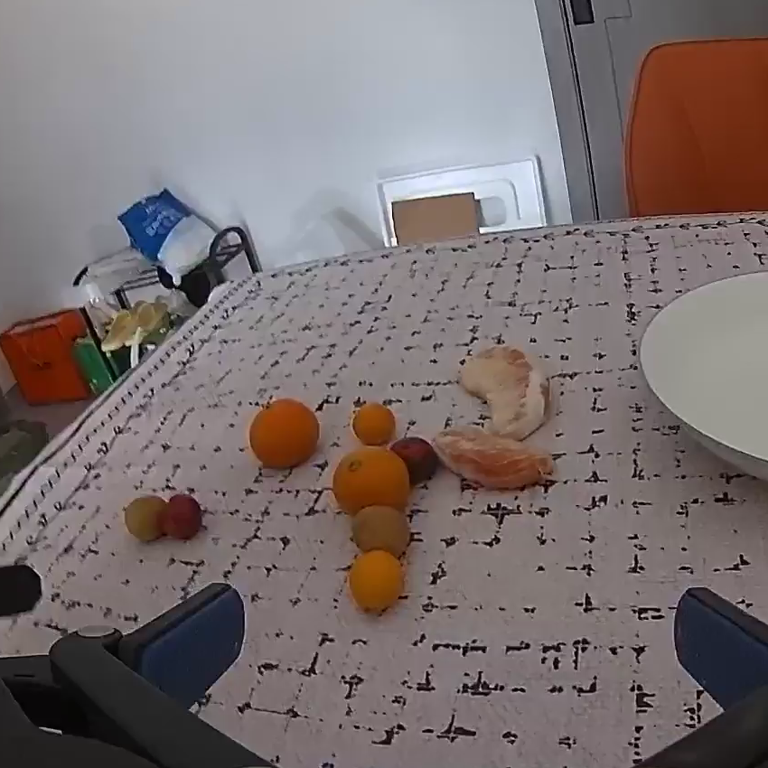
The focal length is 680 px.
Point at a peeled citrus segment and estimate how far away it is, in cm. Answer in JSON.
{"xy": [499, 463], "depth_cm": 33.2}
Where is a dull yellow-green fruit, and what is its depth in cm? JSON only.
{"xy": [379, 528], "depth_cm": 30.2}
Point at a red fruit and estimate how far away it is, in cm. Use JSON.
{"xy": [182, 511], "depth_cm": 34.9}
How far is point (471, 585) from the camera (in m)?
0.289
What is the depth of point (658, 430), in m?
0.348
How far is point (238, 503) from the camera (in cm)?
37.5
